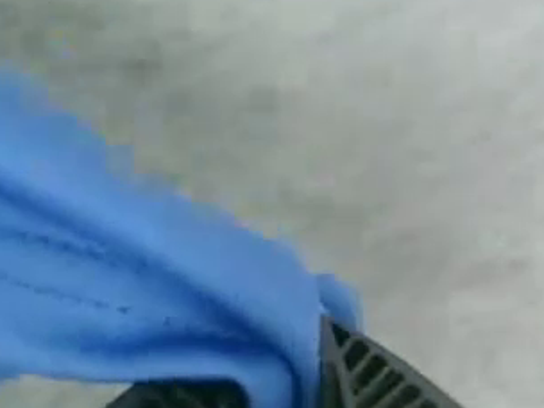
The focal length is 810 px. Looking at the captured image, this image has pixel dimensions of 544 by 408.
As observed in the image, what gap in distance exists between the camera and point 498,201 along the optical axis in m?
0.42

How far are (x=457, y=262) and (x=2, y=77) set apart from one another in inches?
8.90

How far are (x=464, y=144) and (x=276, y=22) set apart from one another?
4.59 inches

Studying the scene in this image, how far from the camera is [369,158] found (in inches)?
15.48

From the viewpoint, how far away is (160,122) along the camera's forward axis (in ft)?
1.17

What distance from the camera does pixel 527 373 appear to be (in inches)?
16.02

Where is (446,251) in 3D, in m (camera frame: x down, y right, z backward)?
(0.024, 0.087, -0.401)

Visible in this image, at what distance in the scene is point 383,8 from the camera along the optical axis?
0.41 m

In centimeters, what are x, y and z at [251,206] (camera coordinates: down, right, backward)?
(0.1, -0.9, -36.6)

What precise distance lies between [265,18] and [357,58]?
0.165 feet

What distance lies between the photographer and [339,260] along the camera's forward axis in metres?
0.38

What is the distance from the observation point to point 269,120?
37.7 cm

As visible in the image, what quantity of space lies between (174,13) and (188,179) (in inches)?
3.00

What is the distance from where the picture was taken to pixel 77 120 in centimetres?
34.1

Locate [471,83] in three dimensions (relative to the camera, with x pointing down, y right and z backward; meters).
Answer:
(-0.064, 0.106, -0.425)

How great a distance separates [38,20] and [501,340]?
26.4 centimetres

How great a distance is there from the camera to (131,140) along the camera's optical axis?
1.143 feet
